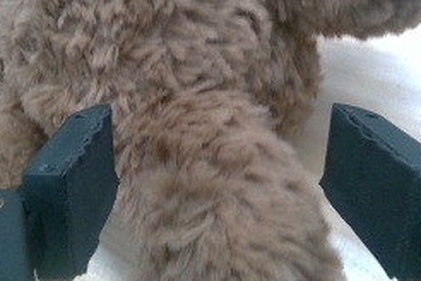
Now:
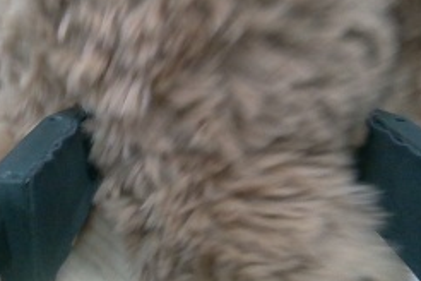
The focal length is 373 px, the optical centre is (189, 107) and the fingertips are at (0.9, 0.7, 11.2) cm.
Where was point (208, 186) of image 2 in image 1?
[158, 106]
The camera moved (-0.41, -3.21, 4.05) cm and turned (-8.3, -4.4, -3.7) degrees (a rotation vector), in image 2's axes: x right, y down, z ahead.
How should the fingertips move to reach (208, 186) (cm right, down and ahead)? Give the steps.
In image 1: (158, 106)
Lens distortion: small
With the camera's turn undone = (158, 106) rotated by (8.3, 4.4, 3.7) degrees = (188, 51)
Parallax in y = 51 - 186 = -135 px
Pixels from centre = 51 - 107 = -56 px
Depth = (focal length * move down - pixels from centre * move ahead) / parallax = (373 * (-3.21) - (-56) * 4.05) / (-135) = (-1197.33 - (-226.8)) / (-135) = -970.53 / (-135) = 7.2 cm
Right of the camera = (x - centre x) * depth / focal length = (208 - 189) * 7.2 / 373 = 0.4 cm
Down from the camera = (y - centre y) * depth / focal length = (186 - 107) * 7.2 / 373 = 1.5 cm
Offset = (right, down, depth) - fingertips = (0.4, 1.5, 7.2) - (0.9, 0.7, 11.2) = (-0.5, 0.8, -4.0) cm
Between the fingers? maybe
